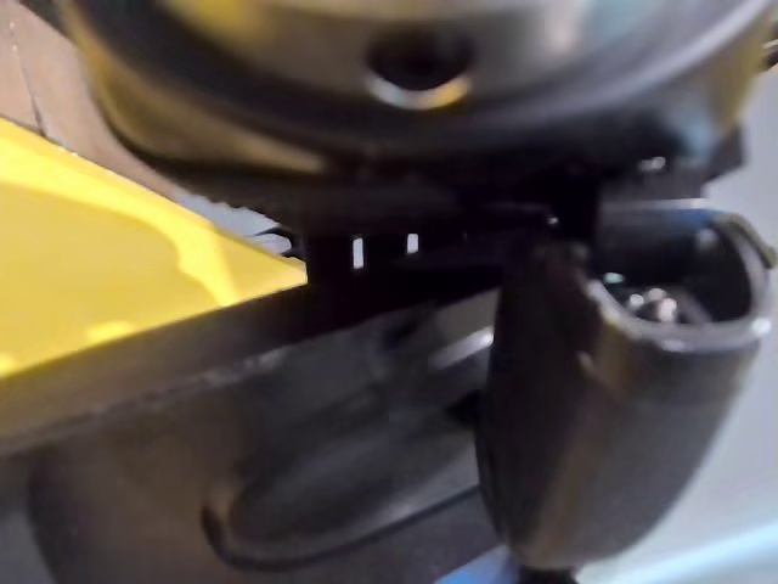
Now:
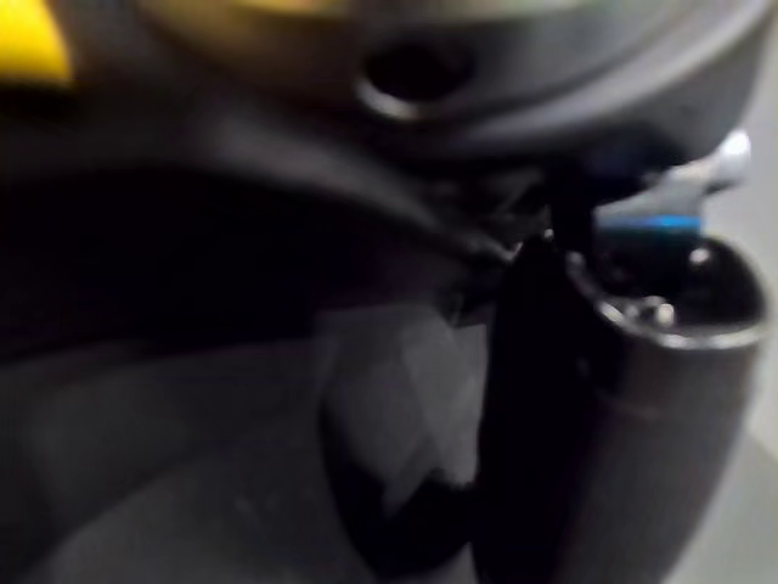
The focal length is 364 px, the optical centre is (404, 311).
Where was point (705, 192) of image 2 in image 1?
on the gripper
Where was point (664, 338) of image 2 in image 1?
on the gripper
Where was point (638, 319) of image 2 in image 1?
on the gripper
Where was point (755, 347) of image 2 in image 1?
on the gripper
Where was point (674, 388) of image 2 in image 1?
on the gripper
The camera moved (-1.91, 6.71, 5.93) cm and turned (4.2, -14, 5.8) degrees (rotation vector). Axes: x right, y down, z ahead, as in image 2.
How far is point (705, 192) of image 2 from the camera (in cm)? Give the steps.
In image 1: it moves with the camera, so can't triangulate
Estimated depth ≈ 4.9 cm
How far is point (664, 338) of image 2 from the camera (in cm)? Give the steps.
In image 1: it moves with the camera, so can't triangulate
Estimated depth ≈ 4.0 cm
